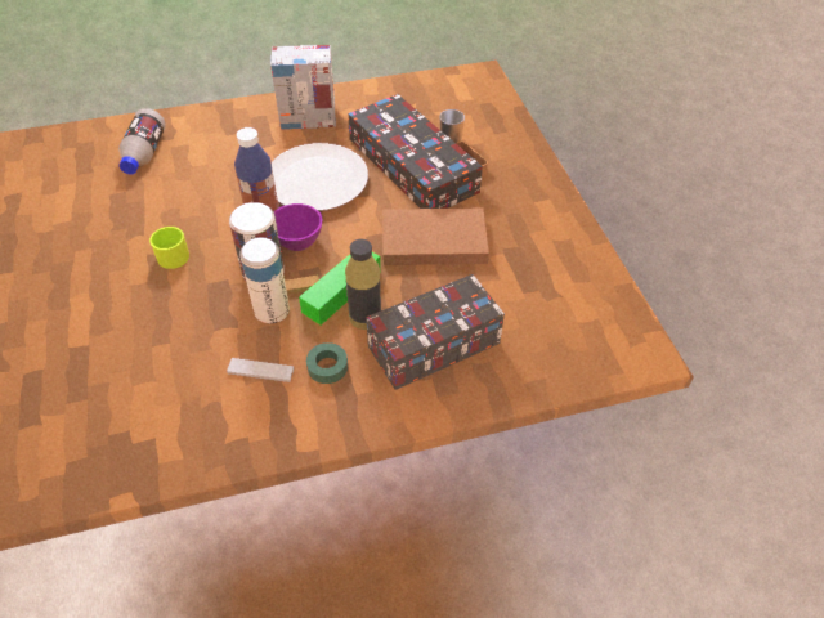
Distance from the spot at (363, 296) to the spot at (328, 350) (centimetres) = 9.2
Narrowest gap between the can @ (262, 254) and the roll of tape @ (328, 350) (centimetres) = 8.1
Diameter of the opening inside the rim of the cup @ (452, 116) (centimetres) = 4.3
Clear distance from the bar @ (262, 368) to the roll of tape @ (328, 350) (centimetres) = 1.9
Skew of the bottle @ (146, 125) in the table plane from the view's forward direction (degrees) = 3
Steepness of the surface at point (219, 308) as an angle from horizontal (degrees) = 0
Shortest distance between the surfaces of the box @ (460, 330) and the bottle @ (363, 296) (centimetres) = 2.8
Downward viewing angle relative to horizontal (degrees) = 50
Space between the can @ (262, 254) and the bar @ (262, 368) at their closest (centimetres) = 7.1
